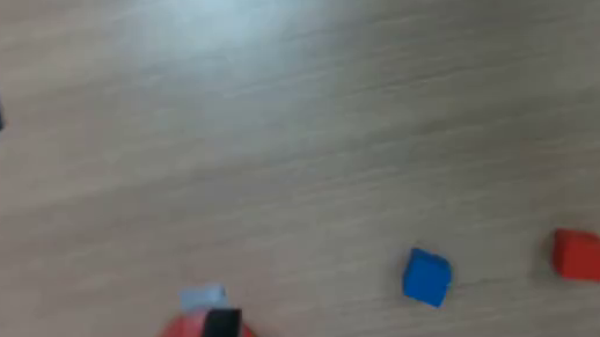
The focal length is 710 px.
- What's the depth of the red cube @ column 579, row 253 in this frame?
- 44.8 centimeters.
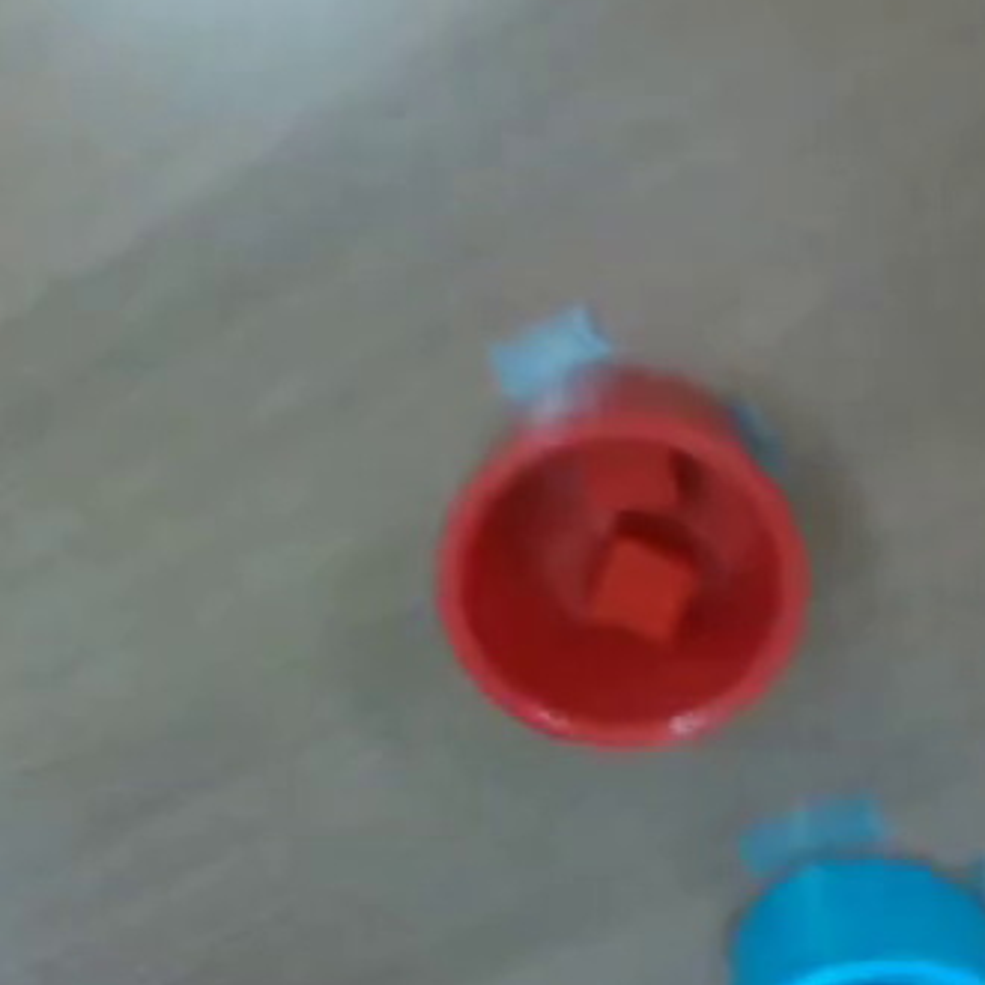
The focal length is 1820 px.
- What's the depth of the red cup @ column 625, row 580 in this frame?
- 52.4 centimeters.
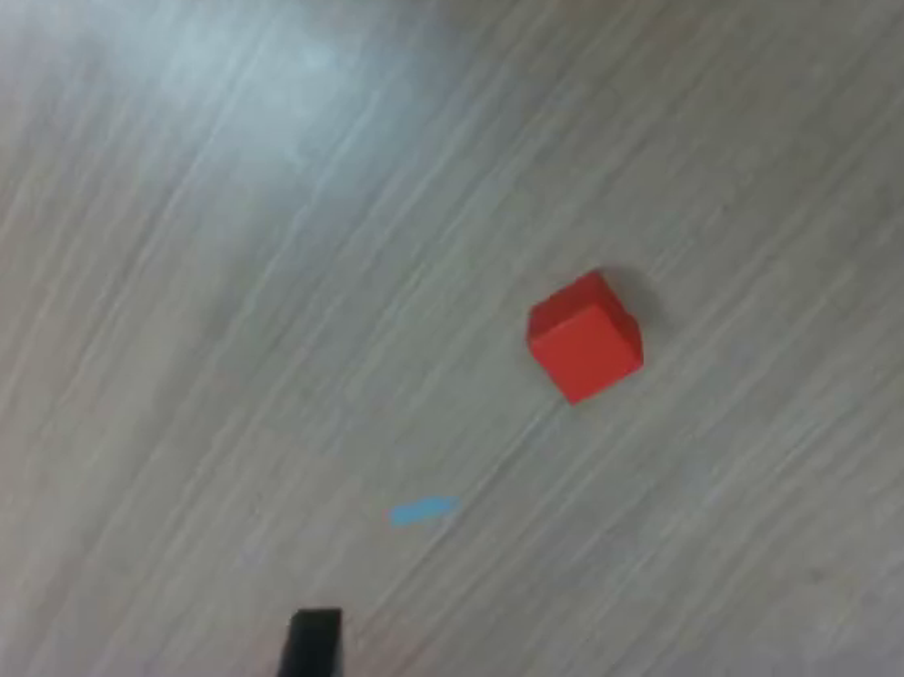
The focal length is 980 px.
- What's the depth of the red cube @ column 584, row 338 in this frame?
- 28.9 centimeters.
